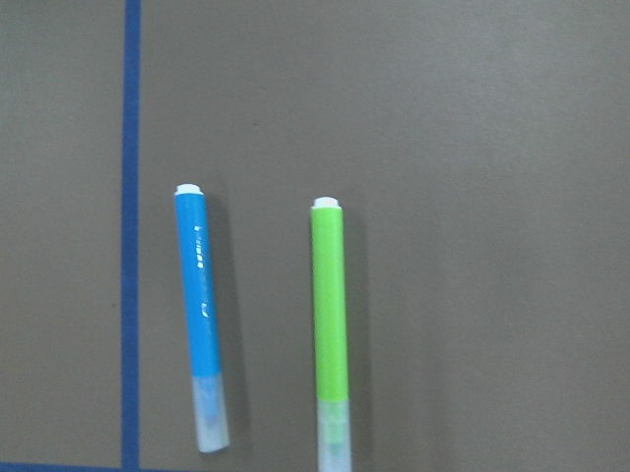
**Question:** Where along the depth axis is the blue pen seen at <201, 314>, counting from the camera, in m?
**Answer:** 0.229 meters

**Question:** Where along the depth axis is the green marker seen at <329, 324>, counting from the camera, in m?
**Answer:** 0.219 meters

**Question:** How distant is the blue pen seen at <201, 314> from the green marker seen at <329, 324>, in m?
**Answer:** 0.065 meters

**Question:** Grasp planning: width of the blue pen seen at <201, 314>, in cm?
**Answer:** 1.4 centimeters

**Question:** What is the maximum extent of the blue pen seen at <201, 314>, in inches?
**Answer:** 5.4 inches

